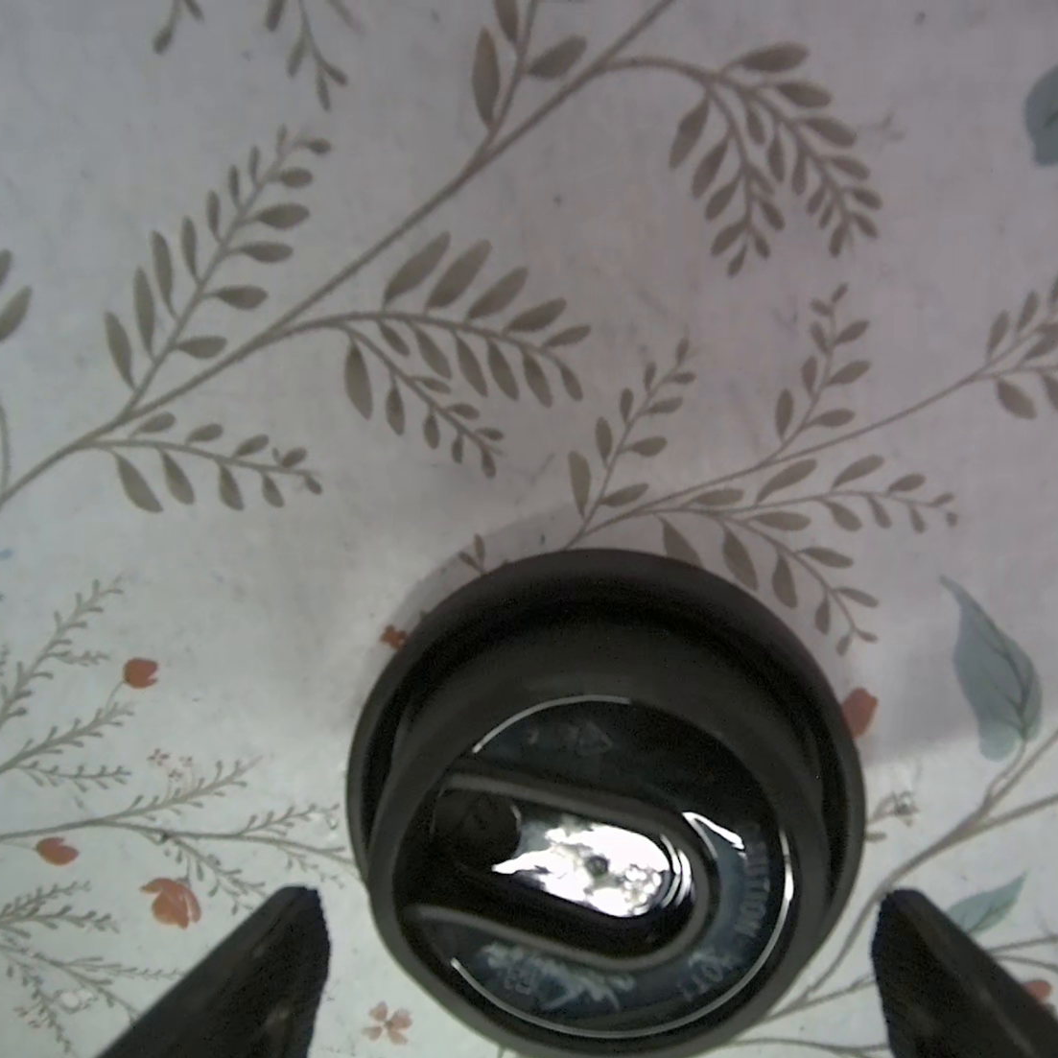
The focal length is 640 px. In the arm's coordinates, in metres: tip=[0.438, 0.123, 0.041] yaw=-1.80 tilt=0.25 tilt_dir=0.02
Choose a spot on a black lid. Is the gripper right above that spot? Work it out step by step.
Black lid: at (607, 797)
Going straight down, the gripper lands at: (607, 874)
Error right in the image ~ 0.000 m
Error up in the image ~ 0.016 m
Image right, in the arm's axes = (cos(yaw), sin(yaw)) = (cos(-1.80), sin(-1.80)) = (-0.227, -0.974)
Image up, in the arm's axes = (-sin(yaw), cos(yaw)) = (0.974, -0.227)
Move = error right * image right + error up * image up = 0.000 * (-0.227, -0.974) + 0.016 * (0.974, -0.227) = (0.016, -0.004) m
Target = tip + move = (0.438, 0.123) + (0.016, -0.004) = (0.454, 0.119) m
Distance to move = sqrt(0.016**2 + (-0.004)**2) = 0.016 m
Lined up (within 0.02 m)? 0.016 < 0.02, so yes
